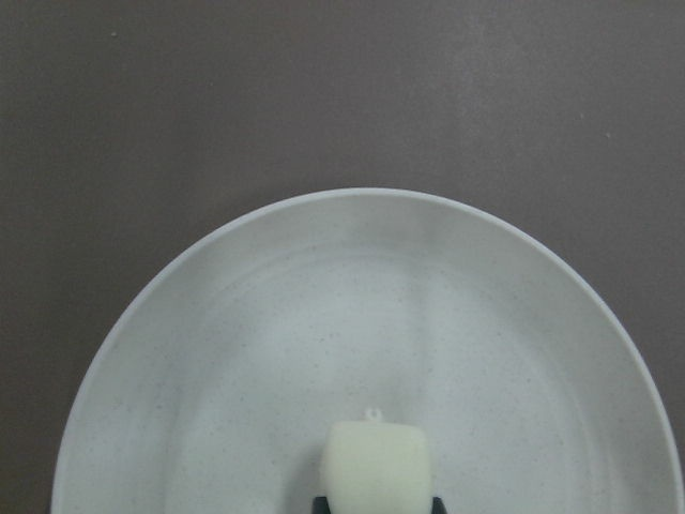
The photo places the spot at pixel (252, 233) at a depth of 17.7cm.
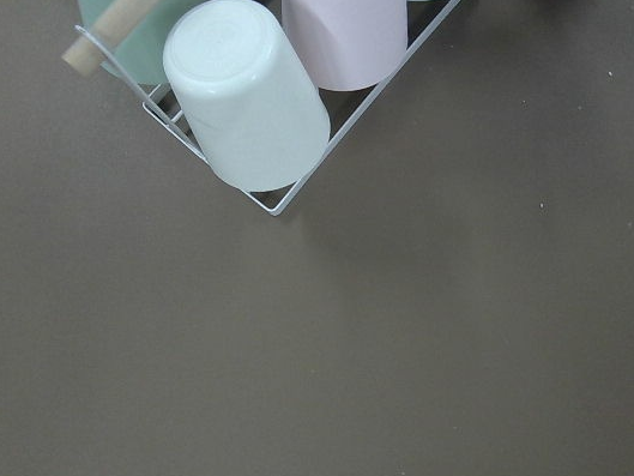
The photo places the spot at pixel (266, 110) at a depth of 26.4cm.
